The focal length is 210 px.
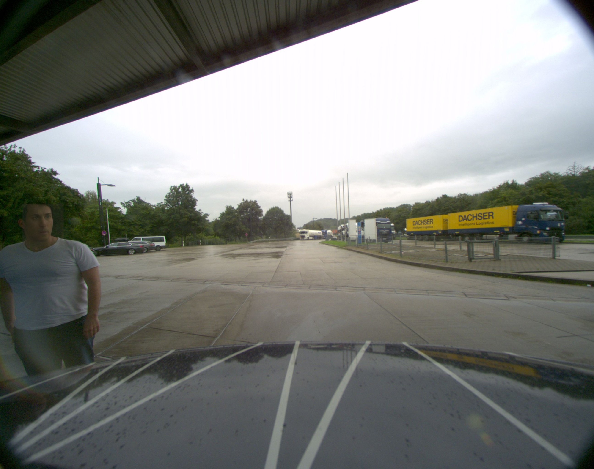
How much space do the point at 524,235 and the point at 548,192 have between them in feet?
78.2

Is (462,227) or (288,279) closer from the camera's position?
(288,279)

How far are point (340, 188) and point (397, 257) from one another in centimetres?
2402

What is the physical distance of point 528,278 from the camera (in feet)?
20.4

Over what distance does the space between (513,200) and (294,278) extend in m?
47.9

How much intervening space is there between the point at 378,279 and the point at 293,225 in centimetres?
6013

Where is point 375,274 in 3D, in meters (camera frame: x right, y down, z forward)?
(3.08, 1.50, 8.36)

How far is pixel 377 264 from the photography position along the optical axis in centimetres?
1077

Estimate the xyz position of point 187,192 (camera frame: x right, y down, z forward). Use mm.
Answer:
(-23779, -9424, 44743)

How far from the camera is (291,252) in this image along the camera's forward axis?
1898cm

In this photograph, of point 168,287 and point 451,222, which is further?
point 451,222

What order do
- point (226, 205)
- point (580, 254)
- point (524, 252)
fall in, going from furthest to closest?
point (226, 205) > point (580, 254) > point (524, 252)

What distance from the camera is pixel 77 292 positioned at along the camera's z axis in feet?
5.15

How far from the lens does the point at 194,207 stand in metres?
45.3

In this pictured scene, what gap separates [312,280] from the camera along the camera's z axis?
7.47 metres

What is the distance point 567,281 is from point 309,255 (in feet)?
41.2

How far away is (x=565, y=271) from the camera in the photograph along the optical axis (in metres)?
7.03

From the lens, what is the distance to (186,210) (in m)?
41.7

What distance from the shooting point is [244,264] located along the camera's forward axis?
12011mm

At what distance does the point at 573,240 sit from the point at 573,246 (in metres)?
6.60

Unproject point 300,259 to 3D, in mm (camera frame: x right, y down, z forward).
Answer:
(144, 1517, 14178)

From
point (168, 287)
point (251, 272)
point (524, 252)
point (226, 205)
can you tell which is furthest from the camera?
point (226, 205)

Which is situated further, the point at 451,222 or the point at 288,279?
the point at 451,222
